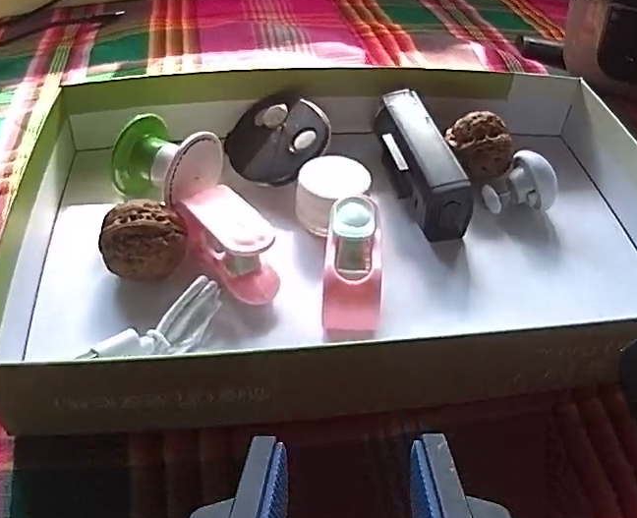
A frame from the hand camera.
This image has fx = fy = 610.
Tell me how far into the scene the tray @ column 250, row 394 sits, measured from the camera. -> That's 0.154 m.
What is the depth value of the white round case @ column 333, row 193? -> 0.212 m.
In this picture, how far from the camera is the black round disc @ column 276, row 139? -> Roughly 0.238 m.
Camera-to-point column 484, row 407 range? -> 0.176 m.
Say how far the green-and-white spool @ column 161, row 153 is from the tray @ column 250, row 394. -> Straight line: 0.101 m.
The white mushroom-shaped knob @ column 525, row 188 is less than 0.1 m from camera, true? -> no
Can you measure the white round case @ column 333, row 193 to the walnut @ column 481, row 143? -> Roughly 0.067 m.
